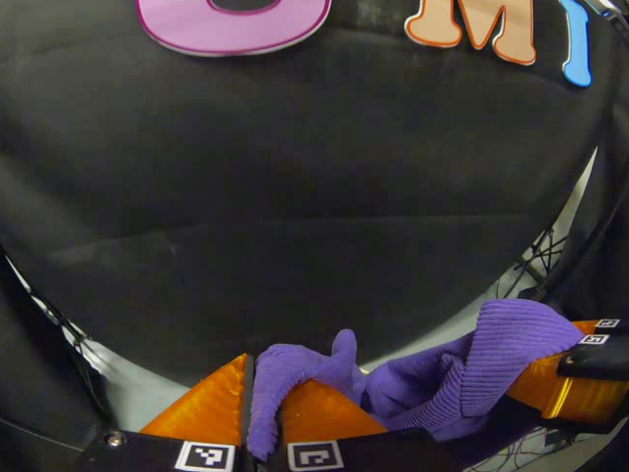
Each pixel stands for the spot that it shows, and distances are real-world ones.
Between the point at x=254, y=264 and the point at x=371, y=191, what's the distance?
Answer: 234 millimetres
Checking: how far is the point at x=106, y=96 from my camera right now?
Answer: 290 millimetres, roughly.
I want to know how far the point at x=106, y=96 is from the point at x=492, y=107.
Answer: ~582 millimetres
Tell me the distance between the point at x=74, y=238 and the point at x=131, y=72.
Answer: Around 305 millimetres.
